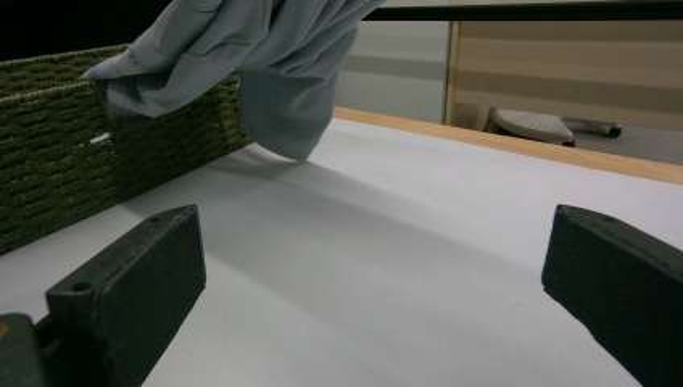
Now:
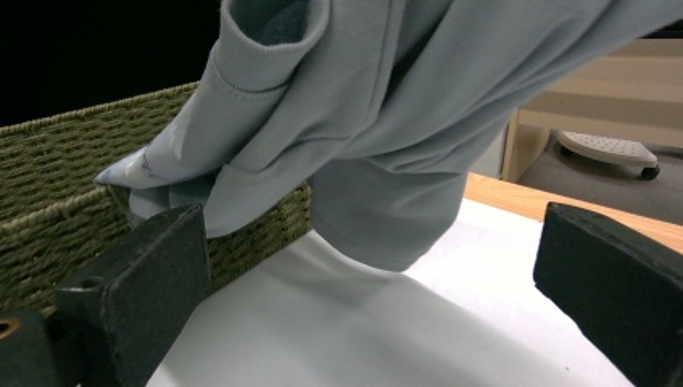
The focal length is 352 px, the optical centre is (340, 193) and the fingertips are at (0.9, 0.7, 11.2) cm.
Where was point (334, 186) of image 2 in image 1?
[254, 94]
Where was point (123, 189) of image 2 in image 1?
[102, 83]
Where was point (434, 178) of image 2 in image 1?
[311, 82]
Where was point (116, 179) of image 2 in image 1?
[104, 70]
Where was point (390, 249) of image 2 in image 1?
[292, 140]
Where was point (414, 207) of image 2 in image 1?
[304, 107]
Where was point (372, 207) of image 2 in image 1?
[279, 108]
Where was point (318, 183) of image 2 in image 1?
[243, 93]
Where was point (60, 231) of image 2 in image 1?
[59, 106]
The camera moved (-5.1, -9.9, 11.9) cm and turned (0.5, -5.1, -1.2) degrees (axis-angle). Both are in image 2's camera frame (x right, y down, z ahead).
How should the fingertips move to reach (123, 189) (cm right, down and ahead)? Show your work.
Same point in image 1: (102, 83)
Lens distortion: small
Without the rotation = (102, 83) rotated by (-0.5, 5.1, 1.2) degrees = (148, 88)
Disparity in y = 88 − 189 = -101 px
Pixels from centre = 88 − 193 = -105 px
Depth = (focal length × move down − pixels from centre × move ahead) ÷ disparity = (352 × (-9.9) − (-105) × 11.9) ÷ (-101) = (-3484.8 − (-1249.5)) ÷ (-101) = -2235.3 ÷ (-101) = 22.1 cm
Right of the camera ≈ -13.8 cm
Down from the camera ≈ -0.2 cm
Offset = (right, down, depth) − fingertips = (-13.8, -0.2, 22.1) − (0.9, 0.7, 11.2) = (-14.7, -0.9, 10.9) cm
Would closing now pinch that exact spot? no
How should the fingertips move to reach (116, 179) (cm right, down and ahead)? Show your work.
Same point in image 1: (104, 70)
Lens distortion: small
Without the rotation = (104, 70) rotated by (-0.5, 5.1, 1.2) degrees = (150, 75)
Disparity in y = 75 − 179 = -104 px
Pixels from centre = 75 − 193 = -118 px
Depth = (focal length × move down − pixels from centre × move ahead) ÷ disparity = (352 × (-9.9) − (-118) × 11.9) ÷ (-104) = (-3484.8 − (-1404.2)) ÷ (-104) = -2080.6 ÷ (-104) = 20.0 cm
Right of the camera ≈ -12.9 cm
Down from the camera ≈ -0.8 cm
Offset = (right, down, depth) − fingertips = (-12.9, -0.8, 20.0) − (0.9, 0.7, 11.2) = (-13.8, -1.5, 8.8) cm
Would closing now pinch that exact spot? no
